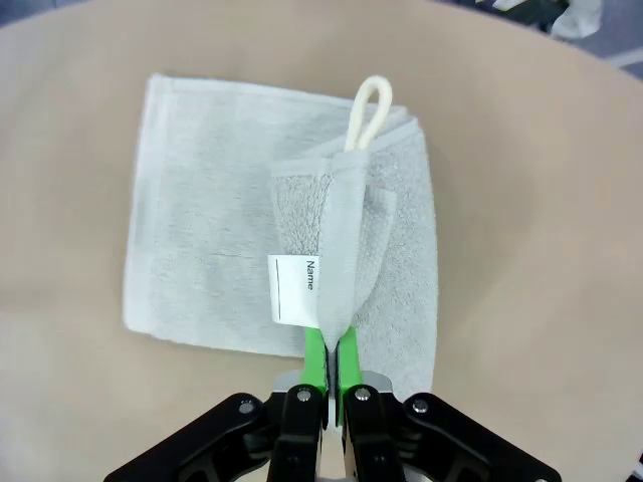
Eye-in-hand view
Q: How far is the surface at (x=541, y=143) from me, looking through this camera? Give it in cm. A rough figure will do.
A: approx. 25 cm
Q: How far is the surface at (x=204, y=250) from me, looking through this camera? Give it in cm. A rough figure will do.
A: approx. 23 cm
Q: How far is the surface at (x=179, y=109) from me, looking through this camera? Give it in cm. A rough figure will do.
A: approx. 22 cm
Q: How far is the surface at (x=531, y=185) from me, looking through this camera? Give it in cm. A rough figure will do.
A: approx. 25 cm
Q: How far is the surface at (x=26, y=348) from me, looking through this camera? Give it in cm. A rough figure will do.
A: approx. 23 cm
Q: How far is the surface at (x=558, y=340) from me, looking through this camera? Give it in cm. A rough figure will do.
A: approx. 28 cm
